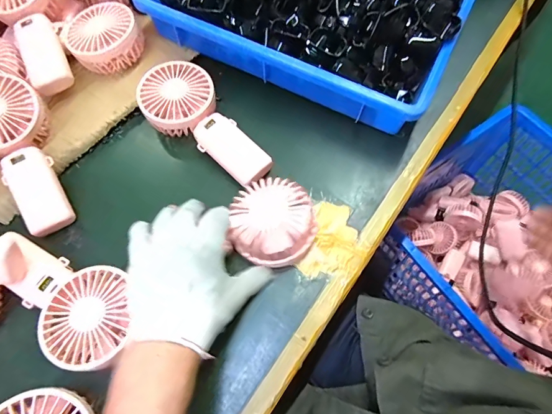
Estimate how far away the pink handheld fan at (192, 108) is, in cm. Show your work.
Opposite edges: (155, 66), (244, 186)
Actual size ≈ 17.3 cm
Apparent size = √((244 - 155)² + (186 - 66)²) = 149 px
Focal length ≈ 350 px
Distance = focal length × actual size / apparent size = 350 × 17.3 / 149 = 40.6 cm
